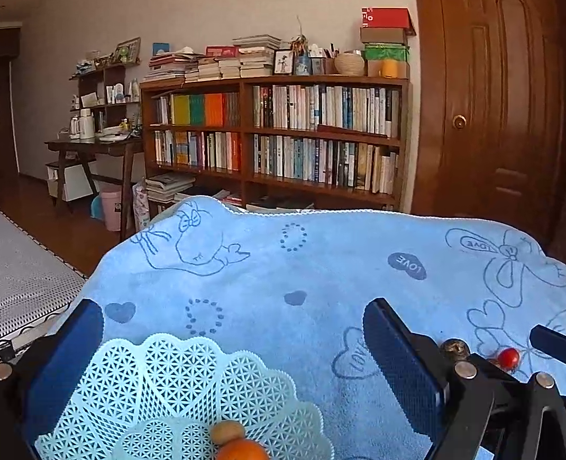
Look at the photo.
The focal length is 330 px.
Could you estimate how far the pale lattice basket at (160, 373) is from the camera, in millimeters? 258
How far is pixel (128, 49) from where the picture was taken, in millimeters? 2035
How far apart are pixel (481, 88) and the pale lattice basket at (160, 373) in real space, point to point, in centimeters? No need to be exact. 162
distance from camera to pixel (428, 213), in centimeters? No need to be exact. 154
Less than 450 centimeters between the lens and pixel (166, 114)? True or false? true
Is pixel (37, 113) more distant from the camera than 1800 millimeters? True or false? true
